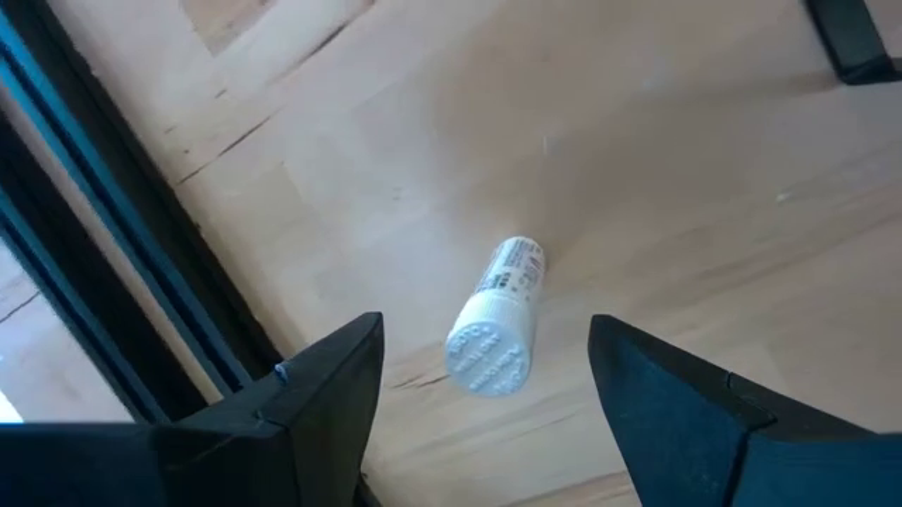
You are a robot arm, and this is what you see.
From the viewpoint of this photo, the small white bottle at (498, 327) is 9.8cm away.
Aligning the fingers with the small white bottle at (498, 327), as seen in the wrist camera, takes a vertical move of 0.8cm up.
